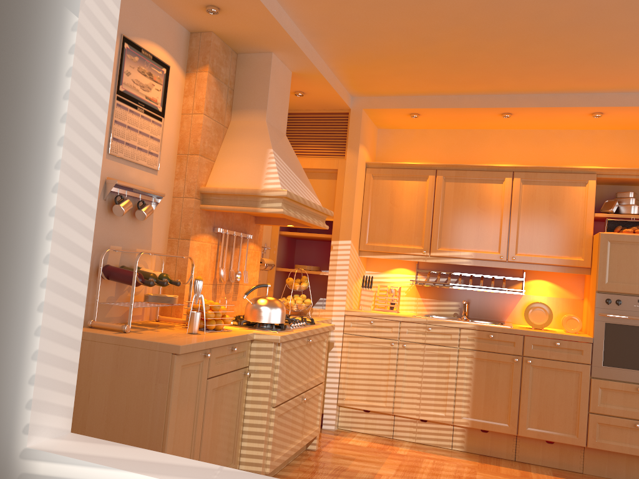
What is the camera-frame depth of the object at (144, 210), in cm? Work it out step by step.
Opposite edges: (143, 200), (143, 220)
Real size across the view ≈ 10.8 cm
Size in the image = 220 - 200 = 20 px
Focal length ≈ 550 px
Depth = focal length × real size / size in the image = 550 × 10.8 / 20 = 297.0 cm
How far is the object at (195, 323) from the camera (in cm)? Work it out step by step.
Opposite edges: (196, 311), (192, 333)
Real size across the view ≈ 11.4 cm
Size in the image = √((196 - 192)² + (333 - 311)²) = 22 px
Depth = focal length × real size / size in the image = 550 × 11.4 / 22 = 285.0 cm
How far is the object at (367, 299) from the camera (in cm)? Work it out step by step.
Opposite edges: (368, 288), (366, 310)
Real size across the view ≈ 18.5 cm
Size in the image = √((368 - 366)² + (310 - 288)²) = 22 px
Depth = focal length × real size / size in the image = 550 × 18.5 / 22 = 462.5 cm
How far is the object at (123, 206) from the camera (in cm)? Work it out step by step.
Opposite edges: (128, 198), (113, 213)
Real size across the view ≈ 10.4 cm
Size in the image = √((128 - 113)² + (213 - 198)²) = 21 px
Depth = focal length × real size / size in the image = 550 × 10.4 / 21 = 272.4 cm
